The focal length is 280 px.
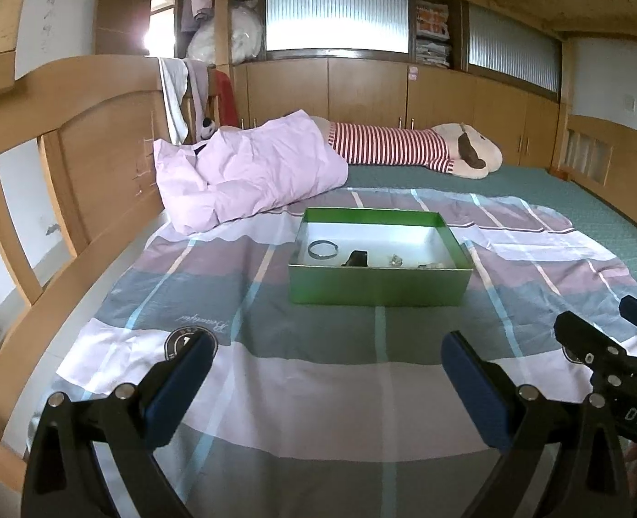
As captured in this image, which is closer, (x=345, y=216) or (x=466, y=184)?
(x=345, y=216)

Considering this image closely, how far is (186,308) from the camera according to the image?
1.358ft

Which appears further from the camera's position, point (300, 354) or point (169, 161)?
point (169, 161)

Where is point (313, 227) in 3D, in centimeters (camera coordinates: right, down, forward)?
(-0.9, -6.4, 57.4)

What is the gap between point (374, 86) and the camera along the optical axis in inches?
44.20

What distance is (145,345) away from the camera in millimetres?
340

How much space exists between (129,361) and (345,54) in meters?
1.433

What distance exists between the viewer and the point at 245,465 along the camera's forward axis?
0.221 m

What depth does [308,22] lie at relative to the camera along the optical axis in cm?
100.3

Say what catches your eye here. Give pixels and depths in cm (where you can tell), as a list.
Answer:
- green box (379, 288): 40.0 cm
- bangle (323, 250)
- bedspread (279, 388): 30.4 cm

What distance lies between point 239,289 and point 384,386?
27.1cm

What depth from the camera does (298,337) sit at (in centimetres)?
37.2

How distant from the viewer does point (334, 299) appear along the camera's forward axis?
1.374 feet

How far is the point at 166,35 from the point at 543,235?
2.118m

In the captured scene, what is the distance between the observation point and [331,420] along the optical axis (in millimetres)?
269

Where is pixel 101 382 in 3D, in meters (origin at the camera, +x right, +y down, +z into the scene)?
(-0.302, 0.172, 0.275)

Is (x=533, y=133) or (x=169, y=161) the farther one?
(x=533, y=133)

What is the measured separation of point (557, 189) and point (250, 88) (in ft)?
5.147
